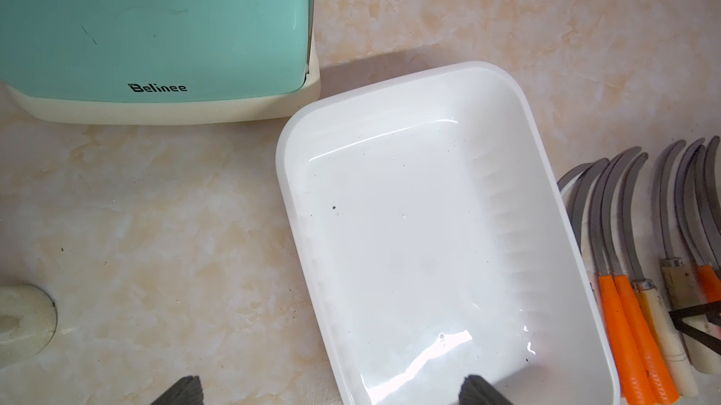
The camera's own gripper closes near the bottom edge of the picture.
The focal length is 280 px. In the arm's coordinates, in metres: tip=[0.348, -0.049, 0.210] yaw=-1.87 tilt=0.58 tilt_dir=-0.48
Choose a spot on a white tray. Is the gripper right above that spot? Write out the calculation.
White tray: at (444, 270)
Going straight down, the gripper lands at: (304, 309)
Error right in the picture ≈ 0.157 m
Error up in the picture ≈ 0.037 m
Picture right, in the arm's axes = (cos(yaw), sin(yaw)) = (cos(-1.87), sin(-1.87)) = (-0.295, -0.956)
Picture up, in the arm's axes = (-sin(yaw), cos(yaw)) = (0.956, -0.295)
Move = error right × picture right + error up × picture up = 0.157 × (-0.295, -0.956) + 0.037 × (0.956, -0.295) = (-0.011, -0.161) m
Target = tip + move = (0.348, -0.049) + (-0.011, -0.161) = (0.337, -0.210) m
Distance to move = √((-0.011)² + (-0.161)²) = 0.161 m
Lined up (within 0.02 m)? 0.161 ≥ 0.02, so no
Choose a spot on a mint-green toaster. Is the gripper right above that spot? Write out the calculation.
Mint-green toaster: at (89, 60)
Going straight down, the gripper lands at: (304, 309)
Error right in the picture ≈ -0.155 m
Error up in the picture ≈ 0.175 m
Picture right, in the arm's axes = (cos(yaw), sin(yaw)) = (cos(-1.87), sin(-1.87)) = (-0.295, -0.956)
Picture up, in the arm's axes = (-sin(yaw), cos(yaw)) = (0.956, -0.295)
Move = error right × picture right + error up × picture up = -0.155 × (-0.295, -0.956) + 0.175 × (0.956, -0.295) = (0.213, 0.097) m
Target = tip + move = (0.348, -0.049) + (0.213, 0.097) = (0.561, 0.048) m
Distance to move = √(0.213² + 0.097²) = 0.234 m
Lined up (within 0.02 m)? 0.234 ≥ 0.02, so no
